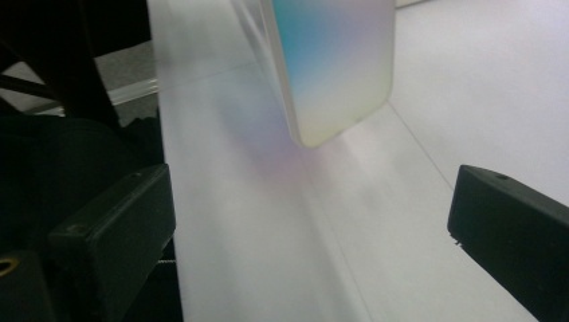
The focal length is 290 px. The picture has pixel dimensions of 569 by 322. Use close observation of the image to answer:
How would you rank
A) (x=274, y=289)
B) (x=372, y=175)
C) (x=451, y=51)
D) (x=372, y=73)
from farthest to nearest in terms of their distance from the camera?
(x=451, y=51) → (x=372, y=175) → (x=274, y=289) → (x=372, y=73)

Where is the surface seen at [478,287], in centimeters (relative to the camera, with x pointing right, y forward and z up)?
(11.7, 17.4, -7.7)

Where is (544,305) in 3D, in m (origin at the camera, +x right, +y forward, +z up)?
(0.059, 0.066, -0.033)

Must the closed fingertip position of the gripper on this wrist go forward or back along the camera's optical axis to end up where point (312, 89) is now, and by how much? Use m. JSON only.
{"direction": "forward", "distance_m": 0.031}

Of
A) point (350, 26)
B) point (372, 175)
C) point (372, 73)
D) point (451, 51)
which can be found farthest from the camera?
point (451, 51)

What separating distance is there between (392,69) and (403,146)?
0.266 ft

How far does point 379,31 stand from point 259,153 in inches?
5.12

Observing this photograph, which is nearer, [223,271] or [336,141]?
[223,271]

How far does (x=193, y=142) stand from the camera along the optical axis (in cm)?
25.5

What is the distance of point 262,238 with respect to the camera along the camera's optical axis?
20.4 centimetres

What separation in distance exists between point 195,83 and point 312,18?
0.199 metres

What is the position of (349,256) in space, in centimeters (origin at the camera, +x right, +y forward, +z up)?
(4.3, 19.1, -6.3)

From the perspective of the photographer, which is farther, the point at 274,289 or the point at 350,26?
the point at 274,289

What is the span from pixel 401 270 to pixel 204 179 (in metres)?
0.157

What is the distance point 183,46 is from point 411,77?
0.809 feet

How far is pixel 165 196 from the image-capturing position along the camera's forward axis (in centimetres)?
9.0

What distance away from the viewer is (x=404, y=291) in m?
0.177

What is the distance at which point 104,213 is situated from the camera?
0.064 metres

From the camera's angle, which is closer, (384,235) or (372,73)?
(372,73)

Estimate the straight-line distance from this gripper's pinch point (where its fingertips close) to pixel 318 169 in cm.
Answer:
11.8

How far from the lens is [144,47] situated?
5.888ft

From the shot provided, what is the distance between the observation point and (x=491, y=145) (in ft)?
0.737

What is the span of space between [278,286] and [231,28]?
286mm

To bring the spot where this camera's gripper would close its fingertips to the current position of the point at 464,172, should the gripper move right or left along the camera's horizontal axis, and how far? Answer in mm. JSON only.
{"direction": "right", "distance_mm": 47}

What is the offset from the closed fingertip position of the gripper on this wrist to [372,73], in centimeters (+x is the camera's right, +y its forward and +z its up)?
(4.1, 5.0, 5.5)

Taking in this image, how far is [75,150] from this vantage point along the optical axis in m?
0.263

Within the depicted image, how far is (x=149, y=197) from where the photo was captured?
8.0cm
